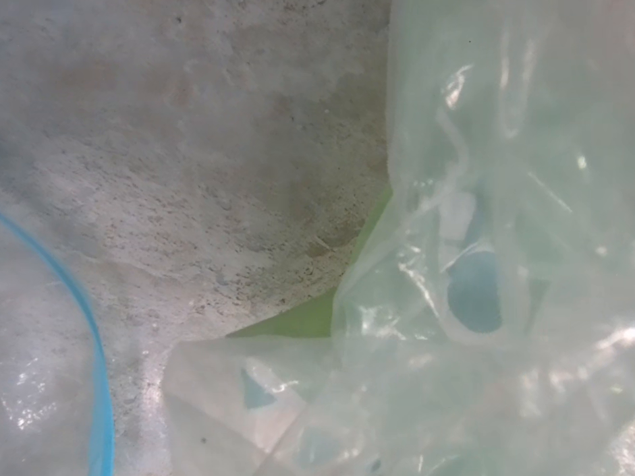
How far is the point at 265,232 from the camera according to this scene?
0.171m

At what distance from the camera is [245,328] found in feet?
0.581

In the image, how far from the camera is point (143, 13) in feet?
0.507

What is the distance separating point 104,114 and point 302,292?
8.9 centimetres

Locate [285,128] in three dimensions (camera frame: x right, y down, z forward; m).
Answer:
(-0.011, -0.036, 0.165)

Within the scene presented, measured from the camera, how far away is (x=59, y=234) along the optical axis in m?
0.164

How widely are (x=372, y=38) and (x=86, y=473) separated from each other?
19.0 cm

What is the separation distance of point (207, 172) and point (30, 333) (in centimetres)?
8.4

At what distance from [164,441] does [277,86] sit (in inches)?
5.36

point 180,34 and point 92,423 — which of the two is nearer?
point 180,34

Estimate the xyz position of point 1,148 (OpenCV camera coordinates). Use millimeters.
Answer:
(-102, -26, 157)

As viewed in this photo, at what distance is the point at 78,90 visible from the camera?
15.6 centimetres

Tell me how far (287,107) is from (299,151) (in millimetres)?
15

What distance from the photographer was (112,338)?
0.172 metres

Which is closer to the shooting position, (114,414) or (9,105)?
(9,105)

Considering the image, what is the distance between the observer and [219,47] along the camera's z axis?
0.520 ft

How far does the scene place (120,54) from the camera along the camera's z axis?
6.13 inches

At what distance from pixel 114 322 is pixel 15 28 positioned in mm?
93

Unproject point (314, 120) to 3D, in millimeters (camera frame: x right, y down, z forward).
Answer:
(-1, -38, 166)

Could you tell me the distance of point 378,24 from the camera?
0.534 feet
